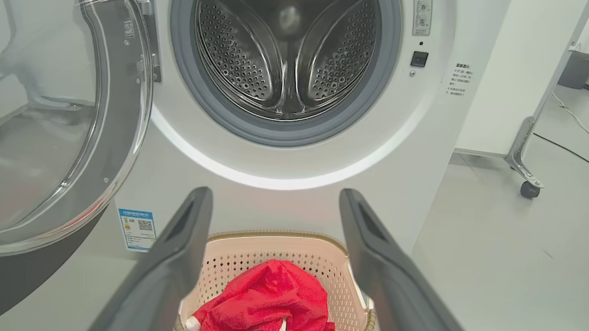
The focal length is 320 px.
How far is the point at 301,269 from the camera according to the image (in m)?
0.563

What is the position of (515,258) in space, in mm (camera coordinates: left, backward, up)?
(-550, -820, -235)

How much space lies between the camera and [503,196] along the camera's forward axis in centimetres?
106.3

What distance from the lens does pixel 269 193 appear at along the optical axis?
0.551 meters

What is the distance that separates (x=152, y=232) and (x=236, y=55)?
0.365 meters

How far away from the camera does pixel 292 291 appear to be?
50.3cm

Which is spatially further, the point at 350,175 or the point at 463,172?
the point at 463,172

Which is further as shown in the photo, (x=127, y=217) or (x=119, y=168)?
(x=127, y=217)

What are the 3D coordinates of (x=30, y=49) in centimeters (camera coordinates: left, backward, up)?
(20.7, -22.7, 9.0)

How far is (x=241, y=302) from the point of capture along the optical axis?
478 mm

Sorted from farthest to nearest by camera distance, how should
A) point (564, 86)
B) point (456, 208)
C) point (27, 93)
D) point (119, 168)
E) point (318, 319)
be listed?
point (564, 86) > point (456, 208) > point (318, 319) > point (119, 168) > point (27, 93)

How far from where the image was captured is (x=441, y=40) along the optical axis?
436mm

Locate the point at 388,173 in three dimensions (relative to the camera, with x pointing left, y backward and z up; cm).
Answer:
(-15.3, -53.4, -1.6)

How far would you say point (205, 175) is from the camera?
1.743ft

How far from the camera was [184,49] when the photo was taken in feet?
1.455

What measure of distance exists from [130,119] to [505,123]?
1.209 metres

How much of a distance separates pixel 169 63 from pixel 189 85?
43mm

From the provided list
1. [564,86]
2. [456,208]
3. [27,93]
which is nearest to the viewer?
[27,93]

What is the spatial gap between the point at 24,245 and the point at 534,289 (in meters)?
0.934

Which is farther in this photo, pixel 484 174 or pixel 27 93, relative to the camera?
pixel 484 174

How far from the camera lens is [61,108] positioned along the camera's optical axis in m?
0.280

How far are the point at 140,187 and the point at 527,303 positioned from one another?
2.720 feet

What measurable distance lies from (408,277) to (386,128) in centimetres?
46.6
